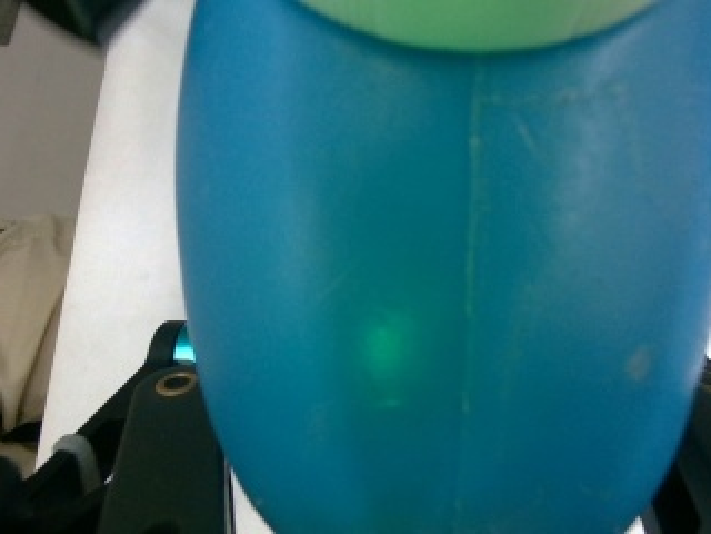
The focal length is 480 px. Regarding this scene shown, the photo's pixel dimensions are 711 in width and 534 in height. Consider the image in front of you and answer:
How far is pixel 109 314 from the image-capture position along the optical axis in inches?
9.48

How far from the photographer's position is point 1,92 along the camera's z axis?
106.7 centimetres

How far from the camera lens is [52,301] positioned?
365 mm

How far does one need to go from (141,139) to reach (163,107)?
0.078 ft

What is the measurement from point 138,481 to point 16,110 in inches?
50.62

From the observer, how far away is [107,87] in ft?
0.96

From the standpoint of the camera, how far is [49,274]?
370 millimetres

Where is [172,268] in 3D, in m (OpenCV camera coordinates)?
(-0.094, 0.001, 0.249)

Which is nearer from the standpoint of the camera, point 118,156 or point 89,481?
point 89,481

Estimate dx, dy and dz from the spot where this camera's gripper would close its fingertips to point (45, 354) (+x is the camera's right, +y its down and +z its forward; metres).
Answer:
(-0.250, 0.062, 0.261)

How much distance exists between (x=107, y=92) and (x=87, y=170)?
0.05 meters

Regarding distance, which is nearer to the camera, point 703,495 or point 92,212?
point 703,495

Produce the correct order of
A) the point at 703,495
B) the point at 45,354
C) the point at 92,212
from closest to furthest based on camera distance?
the point at 703,495, the point at 92,212, the point at 45,354

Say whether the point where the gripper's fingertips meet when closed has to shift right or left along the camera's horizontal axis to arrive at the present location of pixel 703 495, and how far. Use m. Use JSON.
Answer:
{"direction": "right", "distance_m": 0.024}

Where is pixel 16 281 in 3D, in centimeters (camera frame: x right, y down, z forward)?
(-25.7, 1.1, 36.5)

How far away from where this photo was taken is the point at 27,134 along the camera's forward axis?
1.03 m

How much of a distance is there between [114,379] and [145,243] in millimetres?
70

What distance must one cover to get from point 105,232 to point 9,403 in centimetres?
22.1

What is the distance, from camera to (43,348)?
370 millimetres

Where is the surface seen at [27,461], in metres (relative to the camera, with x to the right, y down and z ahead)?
(-0.250, 0.149, 0.368)

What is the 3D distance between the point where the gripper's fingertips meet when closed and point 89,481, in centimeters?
7.1

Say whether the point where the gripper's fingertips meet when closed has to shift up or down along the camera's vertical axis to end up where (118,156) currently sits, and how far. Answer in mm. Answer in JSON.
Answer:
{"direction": "up", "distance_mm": 69}

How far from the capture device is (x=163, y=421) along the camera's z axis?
0.06 metres

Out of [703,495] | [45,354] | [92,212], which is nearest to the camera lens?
[703,495]

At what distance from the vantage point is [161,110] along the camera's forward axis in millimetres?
284

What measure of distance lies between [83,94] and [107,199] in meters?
0.99
